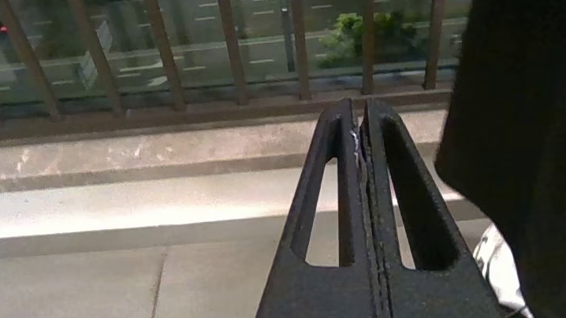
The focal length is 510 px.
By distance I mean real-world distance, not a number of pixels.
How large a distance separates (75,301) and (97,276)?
2.58 inches

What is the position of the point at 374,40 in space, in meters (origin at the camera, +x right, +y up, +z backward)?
(0.171, 0.224, -0.953)

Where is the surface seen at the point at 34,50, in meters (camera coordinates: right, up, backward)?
(-0.471, 0.207, -0.991)

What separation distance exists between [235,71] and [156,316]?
0.533 meters

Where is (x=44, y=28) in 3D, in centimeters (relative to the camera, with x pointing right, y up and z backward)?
(-43.8, 24.1, -95.9)

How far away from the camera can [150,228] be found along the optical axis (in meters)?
1.164

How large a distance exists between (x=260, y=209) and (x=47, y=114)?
486 millimetres

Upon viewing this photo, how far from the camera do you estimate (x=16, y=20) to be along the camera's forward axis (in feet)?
3.071

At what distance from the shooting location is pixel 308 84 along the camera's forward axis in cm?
101.3

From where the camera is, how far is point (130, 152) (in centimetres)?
105.7

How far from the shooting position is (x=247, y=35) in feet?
3.149

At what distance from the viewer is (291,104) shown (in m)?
1.018

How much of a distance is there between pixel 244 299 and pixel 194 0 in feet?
1.983

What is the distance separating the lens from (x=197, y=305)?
109.7cm

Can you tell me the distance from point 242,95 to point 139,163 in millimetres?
243

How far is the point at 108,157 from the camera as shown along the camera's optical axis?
1055 millimetres

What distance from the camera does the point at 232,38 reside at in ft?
3.095

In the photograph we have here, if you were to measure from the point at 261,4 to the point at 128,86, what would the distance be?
0.330 m
